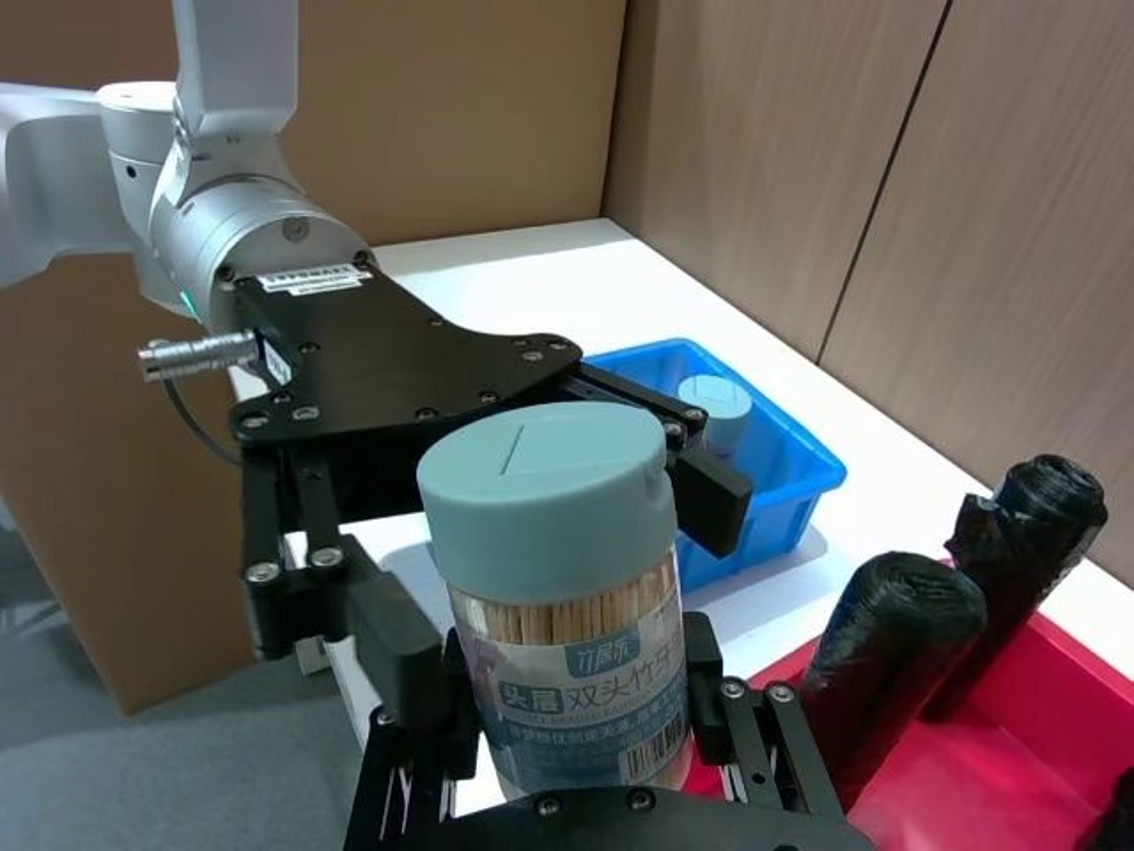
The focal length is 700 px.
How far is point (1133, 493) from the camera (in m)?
0.467
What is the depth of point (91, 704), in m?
0.998
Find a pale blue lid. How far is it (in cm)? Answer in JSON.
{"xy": [544, 497], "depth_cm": 10.8}
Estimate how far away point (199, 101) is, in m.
0.195
